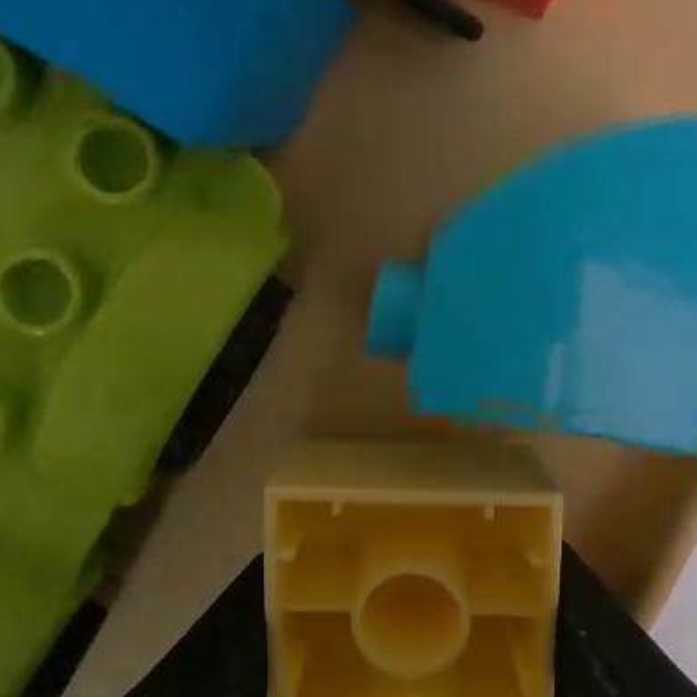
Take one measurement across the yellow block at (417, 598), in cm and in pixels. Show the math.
Real size ≈ 3.1 cm
Edges: (266, 598), (557, 598)
Size in the image = 557 - 266 = 291 px
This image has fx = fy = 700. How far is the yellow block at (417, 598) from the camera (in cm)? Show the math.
Distance = focal length * real size / size in the image = 700 * 3.1 / 291 = 7.5 cm
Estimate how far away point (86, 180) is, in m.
0.070
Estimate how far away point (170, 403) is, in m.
0.073
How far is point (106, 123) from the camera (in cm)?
7.0
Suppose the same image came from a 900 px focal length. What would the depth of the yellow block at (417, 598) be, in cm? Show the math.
Distance = focal length * real size / size in the image = 900 * 3.1 / 291 = 9.6 cm
